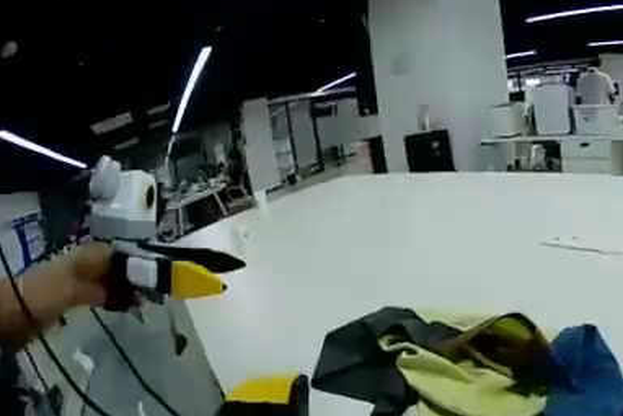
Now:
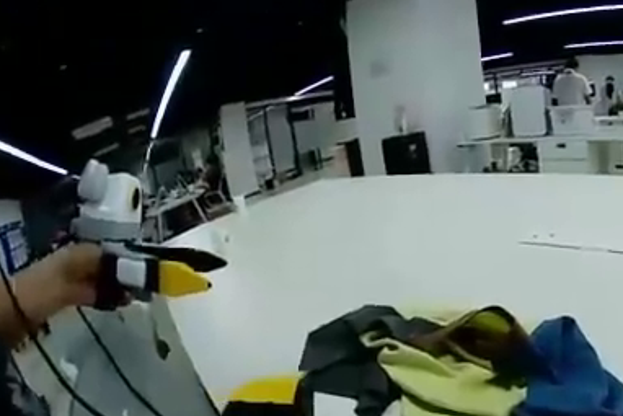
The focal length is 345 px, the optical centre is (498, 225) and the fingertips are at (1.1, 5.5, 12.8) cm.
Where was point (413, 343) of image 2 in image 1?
[432, 348]
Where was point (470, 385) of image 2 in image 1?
[489, 392]
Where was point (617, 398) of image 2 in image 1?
out of view
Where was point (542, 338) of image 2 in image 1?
[562, 347]
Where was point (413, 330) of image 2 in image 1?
[432, 334]
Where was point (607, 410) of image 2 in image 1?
out of view
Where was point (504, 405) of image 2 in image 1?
[522, 414]
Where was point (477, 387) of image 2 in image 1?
[495, 394]
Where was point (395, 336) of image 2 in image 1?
[414, 341]
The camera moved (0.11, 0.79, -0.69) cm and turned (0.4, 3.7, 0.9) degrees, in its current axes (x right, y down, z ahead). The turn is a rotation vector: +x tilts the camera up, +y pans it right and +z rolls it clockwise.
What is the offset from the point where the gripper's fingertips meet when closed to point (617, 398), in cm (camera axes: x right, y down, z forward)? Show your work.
Match in image 1: out of view, so can't triangulate
Depth by eye ≈ 26.0 cm
Right of the camera ≈ 10.3 cm
Down from the camera ≈ 15.0 cm
Offset = (right, down, depth) − fingertips = (10.3, 15.0, 26.0) − (1.1, 5.5, 12.8) = (9.2, 9.5, 13.2) cm
Would the fingertips close on that exact spot? no
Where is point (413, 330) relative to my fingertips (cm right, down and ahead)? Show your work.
Match in image 1: (432, 334)
Lens distortion: small
Without the rotation = (432, 334) rotated by (-0.4, -3.7, -0.9) degrees = (410, 339)
Shift in y = 339 − 330 = 9 px, too small to triangulate
Depth by eye ≈ 36.6 cm
Right of the camera ≈ -9.5 cm
Down from the camera ≈ 11.7 cm
Offset = (right, down, depth) − fingertips = (-9.5, 11.7, 36.6) − (1.1, 5.5, 12.8) = (-10.6, 6.2, 23.8) cm
Would the fingertips close on that exact spot? no
